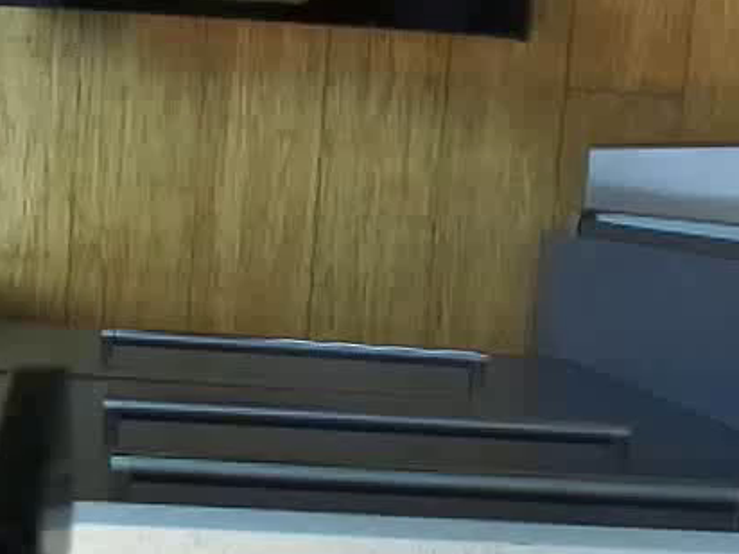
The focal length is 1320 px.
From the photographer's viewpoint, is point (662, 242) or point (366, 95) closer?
point (662, 242)

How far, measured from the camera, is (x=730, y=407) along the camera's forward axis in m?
1.128

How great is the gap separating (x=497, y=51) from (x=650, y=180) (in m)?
0.275

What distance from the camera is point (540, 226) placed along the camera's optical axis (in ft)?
5.354

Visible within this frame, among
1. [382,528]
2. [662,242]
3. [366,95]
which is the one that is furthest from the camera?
[366,95]

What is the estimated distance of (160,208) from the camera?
154.2 centimetres

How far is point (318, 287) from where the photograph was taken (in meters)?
1.597

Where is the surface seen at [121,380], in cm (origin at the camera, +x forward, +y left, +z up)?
(100.7, 19.4, -8.1)

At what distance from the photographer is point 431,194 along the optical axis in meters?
1.604

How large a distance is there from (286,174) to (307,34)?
0.165m

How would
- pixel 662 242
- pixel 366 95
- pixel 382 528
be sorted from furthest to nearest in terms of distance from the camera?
1. pixel 366 95
2. pixel 662 242
3. pixel 382 528

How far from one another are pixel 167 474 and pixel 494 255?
0.989 m

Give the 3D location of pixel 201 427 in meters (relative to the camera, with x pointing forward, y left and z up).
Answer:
(0.818, 0.106, -0.095)

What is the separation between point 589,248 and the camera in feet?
4.917

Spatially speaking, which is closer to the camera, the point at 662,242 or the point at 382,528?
the point at 382,528

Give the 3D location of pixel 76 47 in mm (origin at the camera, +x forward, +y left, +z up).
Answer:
(1493, 339, 267)

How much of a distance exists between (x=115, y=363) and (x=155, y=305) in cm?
42.7

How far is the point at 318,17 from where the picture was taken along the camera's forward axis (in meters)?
1.483

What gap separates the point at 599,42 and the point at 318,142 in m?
0.348

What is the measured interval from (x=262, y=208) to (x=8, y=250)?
1.005ft

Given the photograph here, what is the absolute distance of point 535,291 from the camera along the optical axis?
5.393 ft

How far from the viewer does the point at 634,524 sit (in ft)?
2.158
